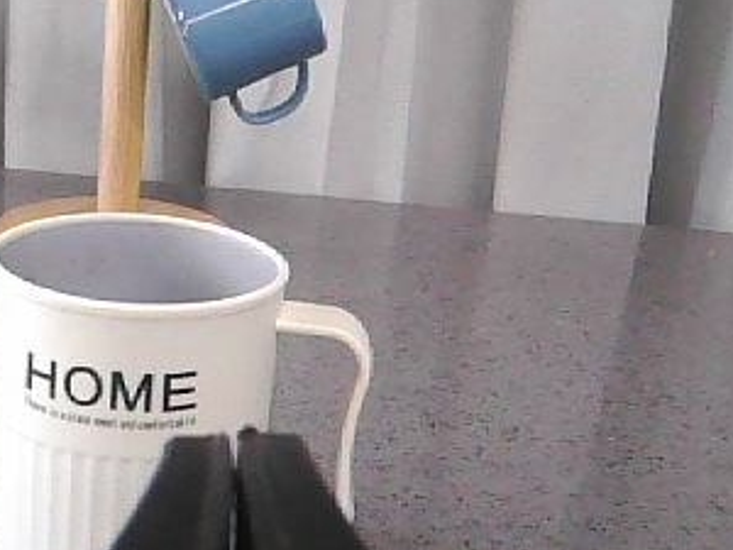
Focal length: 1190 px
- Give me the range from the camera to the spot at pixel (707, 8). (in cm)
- About 74.2 centimetres.
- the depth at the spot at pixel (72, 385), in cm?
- Approximately 29.3 centimetres.
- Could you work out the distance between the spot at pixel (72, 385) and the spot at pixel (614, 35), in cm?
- Estimated: 51.7 centimetres.
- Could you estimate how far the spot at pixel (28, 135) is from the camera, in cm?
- Approximately 77.1 centimetres.
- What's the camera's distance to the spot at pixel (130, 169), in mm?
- That's 600 millimetres.
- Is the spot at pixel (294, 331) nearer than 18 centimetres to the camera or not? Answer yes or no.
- No.
